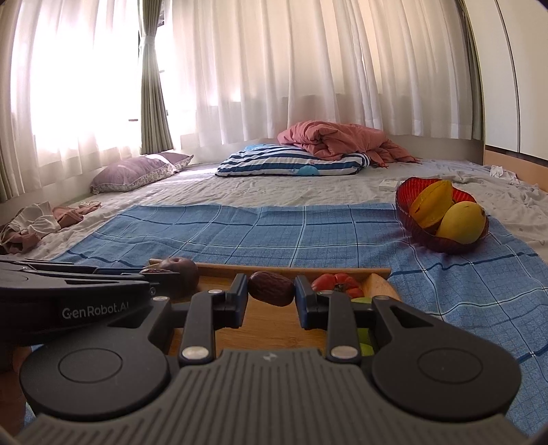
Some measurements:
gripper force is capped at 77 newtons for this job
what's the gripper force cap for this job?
the gripper force is capped at 77 newtons.

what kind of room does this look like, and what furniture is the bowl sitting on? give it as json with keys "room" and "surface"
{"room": "bedroom", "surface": "bed"}

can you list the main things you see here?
there's a black gripper, a wooden tray or box with some round items in it, a red bowl with yellow items, blue bedding, a pillow, some folded or crumpled fabric, and curtains.

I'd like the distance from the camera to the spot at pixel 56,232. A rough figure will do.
It's about 65 centimeters away.

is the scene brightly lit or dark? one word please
bright

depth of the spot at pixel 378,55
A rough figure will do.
Somewhere near 128 centimeters.

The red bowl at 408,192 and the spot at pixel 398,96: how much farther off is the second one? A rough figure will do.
87 centimeters farther.

